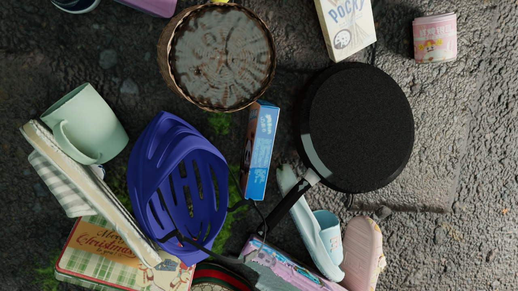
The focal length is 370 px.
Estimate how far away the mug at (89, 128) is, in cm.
54.2
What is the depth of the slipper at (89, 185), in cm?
53.7
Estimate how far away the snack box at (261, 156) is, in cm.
60.8
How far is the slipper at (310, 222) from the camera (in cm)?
65.8
